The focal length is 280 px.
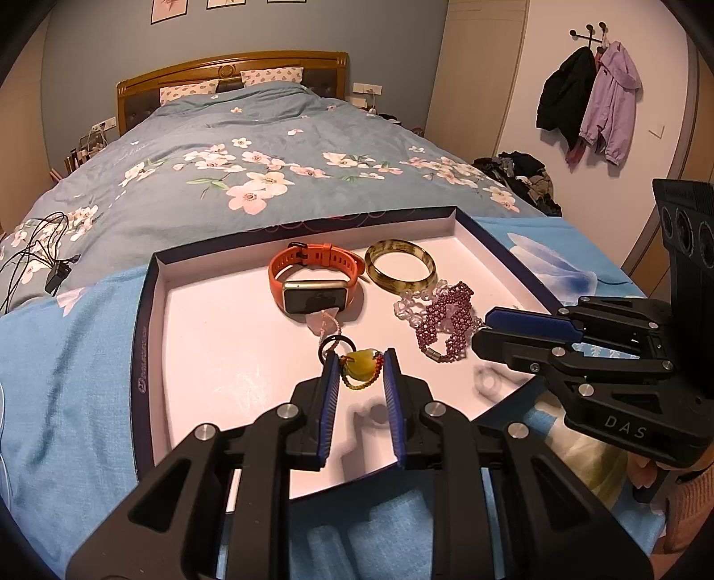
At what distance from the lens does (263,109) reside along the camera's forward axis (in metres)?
1.227

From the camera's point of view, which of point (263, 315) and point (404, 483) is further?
point (263, 315)

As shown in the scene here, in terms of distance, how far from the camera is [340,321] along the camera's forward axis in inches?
7.41

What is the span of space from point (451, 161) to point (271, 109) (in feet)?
3.465

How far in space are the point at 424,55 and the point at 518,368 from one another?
2.685 metres

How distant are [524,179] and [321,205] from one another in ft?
4.603

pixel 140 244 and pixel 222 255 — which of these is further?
pixel 140 244

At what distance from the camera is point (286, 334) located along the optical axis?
0.574ft

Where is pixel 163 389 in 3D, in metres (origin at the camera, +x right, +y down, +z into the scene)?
(-0.121, 0.063, 0.129)

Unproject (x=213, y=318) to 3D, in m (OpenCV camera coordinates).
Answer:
(-0.104, 0.021, 0.175)

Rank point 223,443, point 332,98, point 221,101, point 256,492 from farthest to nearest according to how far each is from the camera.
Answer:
point 332,98, point 221,101, point 223,443, point 256,492

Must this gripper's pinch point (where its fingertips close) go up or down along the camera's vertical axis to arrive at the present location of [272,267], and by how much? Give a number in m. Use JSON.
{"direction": "up", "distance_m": 0.049}

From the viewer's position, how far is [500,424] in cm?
14.1

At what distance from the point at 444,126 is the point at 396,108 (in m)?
0.463

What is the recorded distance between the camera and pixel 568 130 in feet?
3.106

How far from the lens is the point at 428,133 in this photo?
7.489 feet

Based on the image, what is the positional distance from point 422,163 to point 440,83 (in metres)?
1.904

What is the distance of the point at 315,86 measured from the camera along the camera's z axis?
5.243 feet

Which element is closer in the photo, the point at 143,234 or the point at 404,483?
the point at 404,483

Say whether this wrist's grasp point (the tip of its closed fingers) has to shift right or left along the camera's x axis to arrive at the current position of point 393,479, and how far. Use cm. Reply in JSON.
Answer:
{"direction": "right", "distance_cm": 1.8}

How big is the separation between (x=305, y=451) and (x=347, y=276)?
0.538ft

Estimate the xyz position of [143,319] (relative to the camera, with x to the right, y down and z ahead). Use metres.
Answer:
(-0.138, 0.020, 0.135)

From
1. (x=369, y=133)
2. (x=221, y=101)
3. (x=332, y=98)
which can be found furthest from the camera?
(x=332, y=98)

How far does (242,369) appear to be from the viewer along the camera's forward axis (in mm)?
152

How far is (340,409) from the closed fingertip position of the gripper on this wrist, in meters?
0.037

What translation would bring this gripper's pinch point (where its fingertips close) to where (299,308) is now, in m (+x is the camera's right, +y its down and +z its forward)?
(-0.040, -0.021, 0.050)

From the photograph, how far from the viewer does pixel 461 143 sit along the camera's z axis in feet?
6.352
